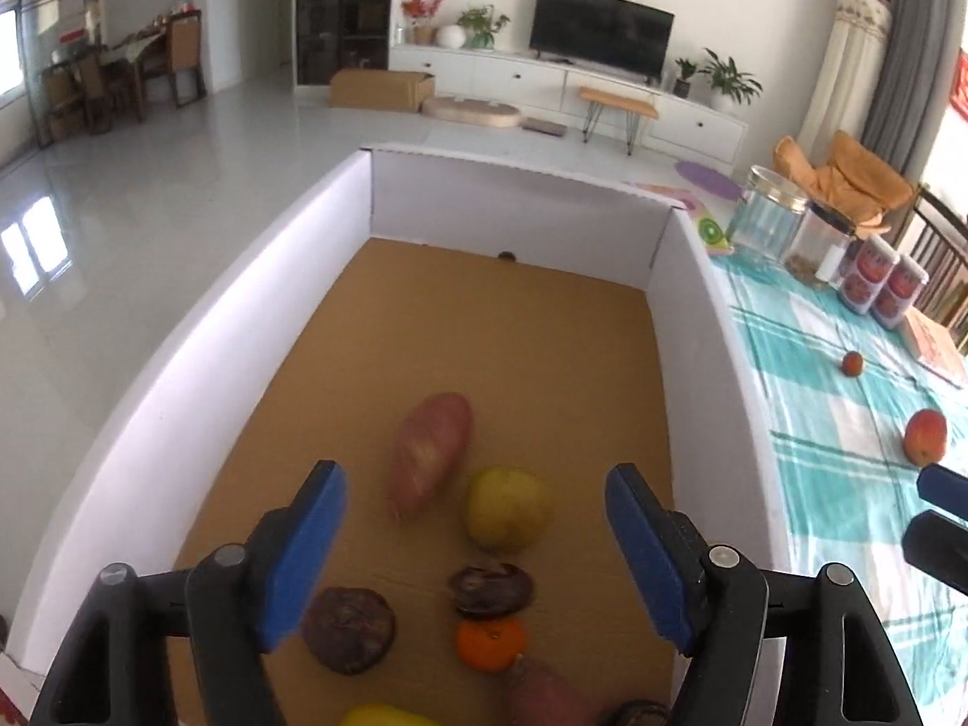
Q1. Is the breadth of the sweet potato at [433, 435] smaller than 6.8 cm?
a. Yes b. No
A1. a

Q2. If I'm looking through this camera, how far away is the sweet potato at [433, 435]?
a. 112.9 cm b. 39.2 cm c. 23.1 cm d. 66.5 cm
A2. c

